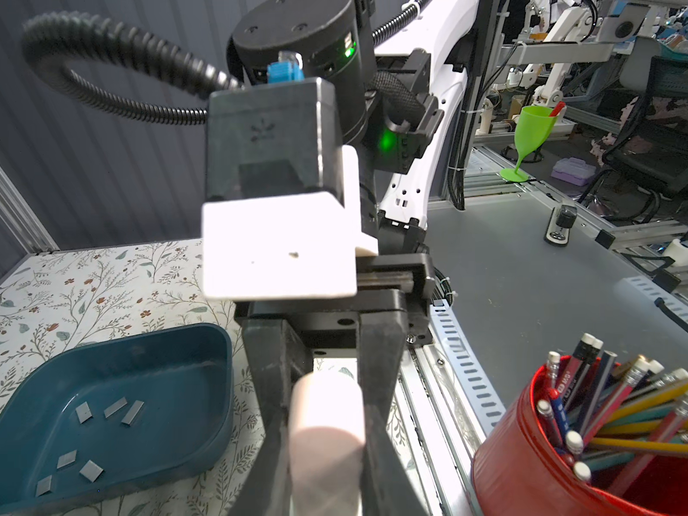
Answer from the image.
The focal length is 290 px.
Q1. Which side would I find the dark teal tray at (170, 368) on relative to my fingers, left or right?
A1. Left

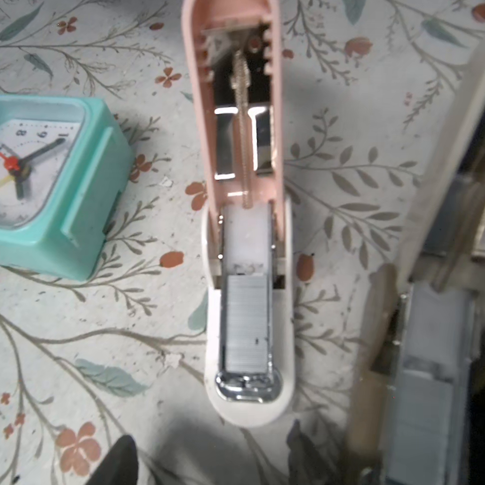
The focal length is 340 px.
Q2. Which side would I find the clock on relative to my fingers, left or right?
A2. Left

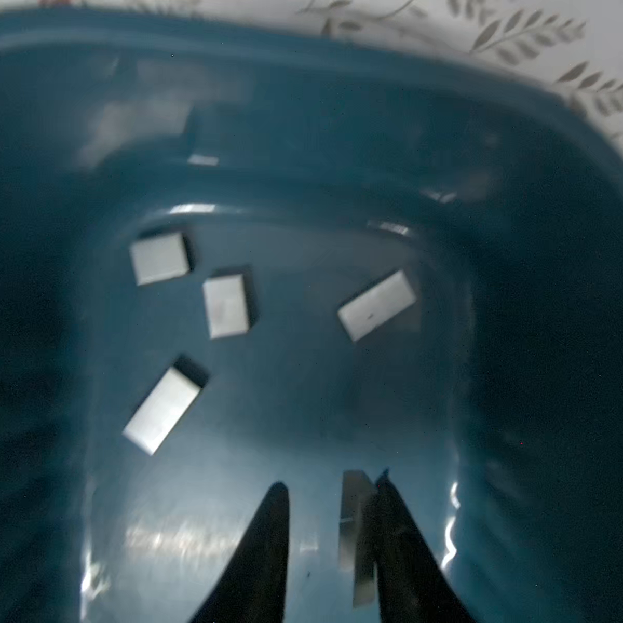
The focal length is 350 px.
Q3. Which side would I find the blue tray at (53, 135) on relative to my fingers, left or right?
A3. Left

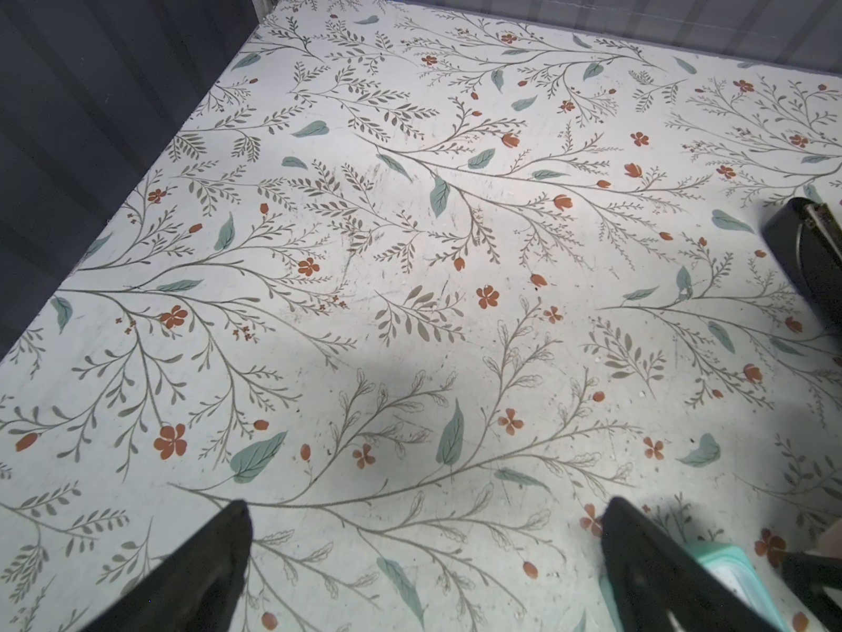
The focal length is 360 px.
Q4. Which side would I find the long black stapler at (812, 251) on relative to my fingers, left or right?
A4. Right

